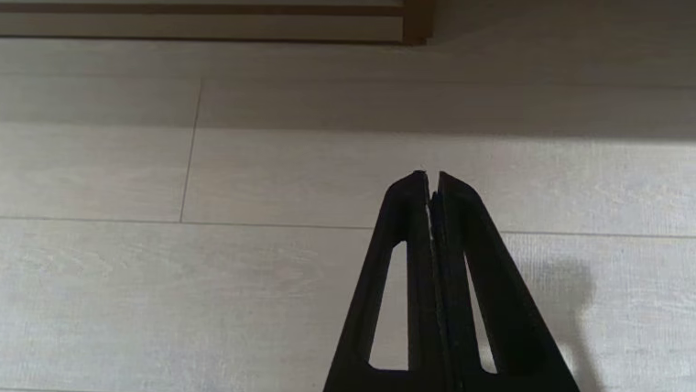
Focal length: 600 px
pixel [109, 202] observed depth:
733 millimetres
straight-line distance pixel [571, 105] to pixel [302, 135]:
338 millimetres
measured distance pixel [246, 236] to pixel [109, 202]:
176 millimetres
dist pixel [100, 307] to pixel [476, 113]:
504 millimetres
